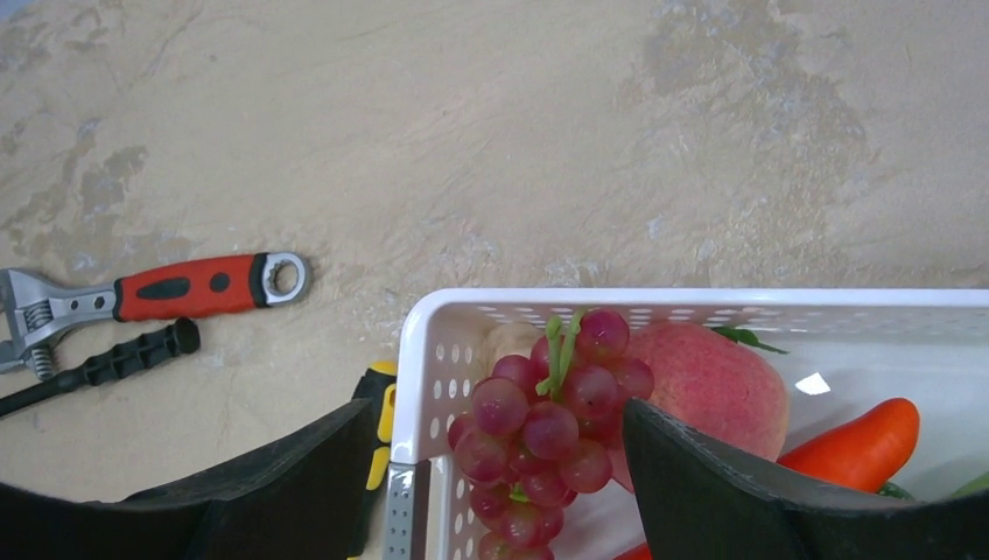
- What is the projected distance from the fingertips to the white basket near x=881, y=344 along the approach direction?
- 0.061 meters
